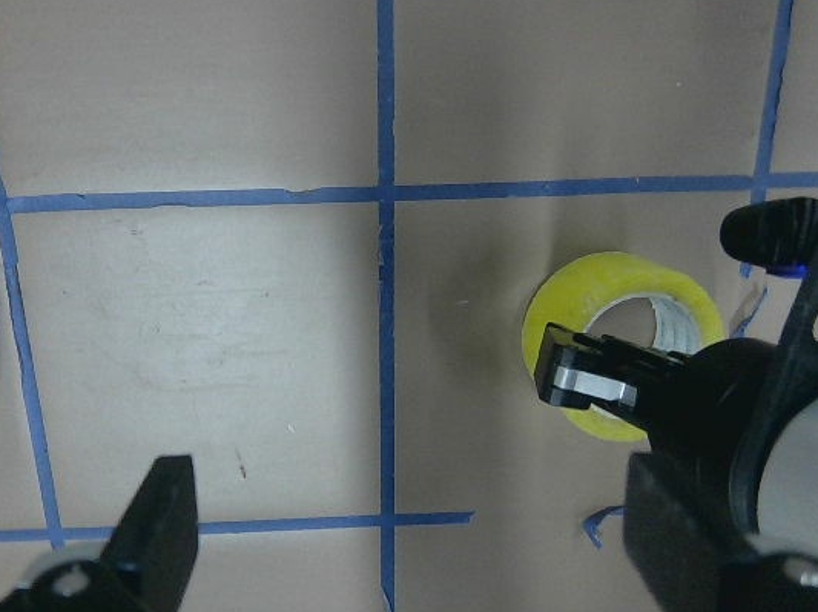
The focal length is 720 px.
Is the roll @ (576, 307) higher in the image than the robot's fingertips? yes
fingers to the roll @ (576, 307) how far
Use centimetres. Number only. 29.2
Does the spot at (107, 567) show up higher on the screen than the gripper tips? no
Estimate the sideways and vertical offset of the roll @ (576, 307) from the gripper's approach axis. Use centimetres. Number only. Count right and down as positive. 11.2, 2.4
